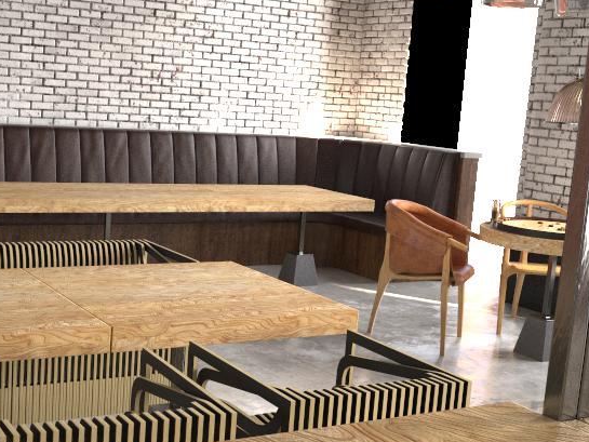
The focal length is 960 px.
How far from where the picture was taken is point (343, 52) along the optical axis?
9956 millimetres

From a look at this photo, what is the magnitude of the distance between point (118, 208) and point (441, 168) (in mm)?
3128

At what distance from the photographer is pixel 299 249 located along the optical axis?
7898mm

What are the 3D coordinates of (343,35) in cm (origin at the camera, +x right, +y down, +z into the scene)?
(49, -190, 992)

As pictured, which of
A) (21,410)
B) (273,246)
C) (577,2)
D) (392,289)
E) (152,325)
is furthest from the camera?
(273,246)

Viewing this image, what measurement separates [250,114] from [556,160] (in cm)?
320

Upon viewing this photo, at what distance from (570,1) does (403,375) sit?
6.54ft

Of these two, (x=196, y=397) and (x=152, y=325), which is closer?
(x=196, y=397)

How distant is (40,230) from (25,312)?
4.43 meters

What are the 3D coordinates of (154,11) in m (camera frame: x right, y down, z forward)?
(-1.29, -1.92, 8.78)

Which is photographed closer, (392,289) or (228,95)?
(392,289)

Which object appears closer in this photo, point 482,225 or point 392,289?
point 482,225

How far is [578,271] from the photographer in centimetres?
158

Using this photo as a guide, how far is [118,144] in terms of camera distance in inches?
325

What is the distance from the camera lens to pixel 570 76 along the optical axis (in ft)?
24.1

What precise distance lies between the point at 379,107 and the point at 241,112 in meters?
1.44

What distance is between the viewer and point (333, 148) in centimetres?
927

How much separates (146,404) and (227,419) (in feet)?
1.96

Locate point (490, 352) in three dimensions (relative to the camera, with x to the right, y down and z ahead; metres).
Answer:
(1.24, 0.84, 6.19)

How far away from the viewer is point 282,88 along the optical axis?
9.63 metres

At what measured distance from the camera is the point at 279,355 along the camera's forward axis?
5.72 meters

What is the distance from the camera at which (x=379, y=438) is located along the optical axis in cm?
146

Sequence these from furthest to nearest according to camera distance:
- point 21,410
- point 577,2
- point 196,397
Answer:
point 21,410, point 196,397, point 577,2
